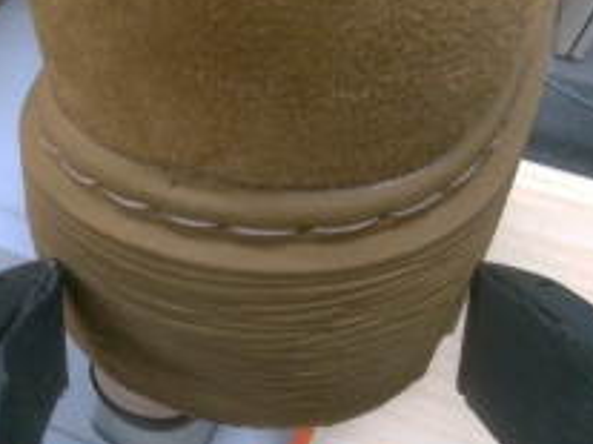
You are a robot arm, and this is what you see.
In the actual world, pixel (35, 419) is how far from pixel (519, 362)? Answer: The estimated distance from pixel (519, 362) to pixel (35, 419) is 67mm.
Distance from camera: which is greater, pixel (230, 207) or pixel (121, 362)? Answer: Between pixel (230, 207) and pixel (121, 362), the one lying at greater depth is pixel (121, 362).
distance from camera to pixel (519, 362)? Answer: The camera sees pixel (519, 362) at a depth of 91mm.
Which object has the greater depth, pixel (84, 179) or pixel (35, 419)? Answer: Of pixel (84, 179) and pixel (35, 419), the camera is farther from pixel (84, 179).
